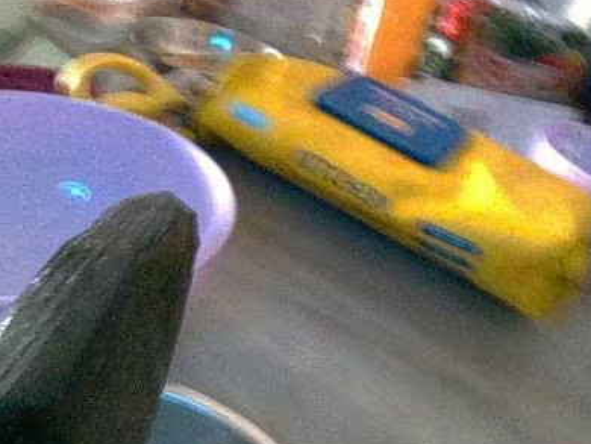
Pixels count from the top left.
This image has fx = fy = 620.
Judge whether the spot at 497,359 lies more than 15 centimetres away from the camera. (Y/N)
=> Y
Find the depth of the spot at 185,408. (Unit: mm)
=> about 195 millimetres
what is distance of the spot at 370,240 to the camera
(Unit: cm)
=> about 36.2 centimetres
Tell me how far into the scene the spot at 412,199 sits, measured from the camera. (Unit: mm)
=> about 322 millimetres
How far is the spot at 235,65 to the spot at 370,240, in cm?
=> about 13.6 centimetres
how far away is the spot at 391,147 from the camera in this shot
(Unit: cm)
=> about 35.0 centimetres
